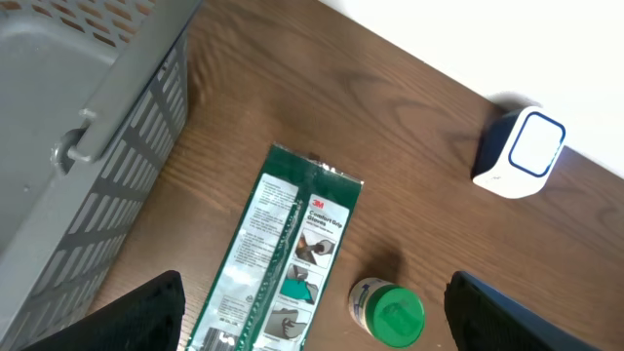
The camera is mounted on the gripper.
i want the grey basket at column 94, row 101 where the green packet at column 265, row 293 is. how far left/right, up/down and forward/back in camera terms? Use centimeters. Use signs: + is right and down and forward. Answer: 3.6, 17.8, 25.5
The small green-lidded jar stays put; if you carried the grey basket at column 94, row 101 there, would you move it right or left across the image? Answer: right
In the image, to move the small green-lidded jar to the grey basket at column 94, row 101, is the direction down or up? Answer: up
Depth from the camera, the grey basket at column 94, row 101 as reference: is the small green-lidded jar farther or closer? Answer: farther
